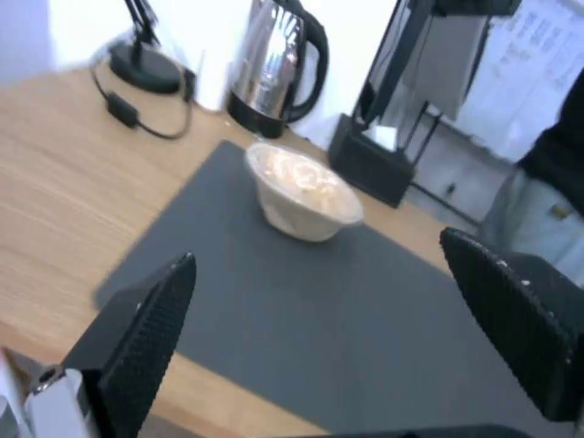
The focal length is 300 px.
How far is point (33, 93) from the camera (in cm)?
40.7
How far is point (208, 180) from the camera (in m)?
0.474
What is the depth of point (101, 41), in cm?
74.9
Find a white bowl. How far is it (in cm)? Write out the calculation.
Pixel: (301, 204)
Edge pixels: (249, 167), (349, 225)
Span in pixels = √((349 − 249)² + (225 − 167)²) = 116 px
Physical span ≈ 16.6 cm
Distance = focal length × physical span ÷ span in pixels = 300 × 16.6 ÷ 116 = 42.9 cm
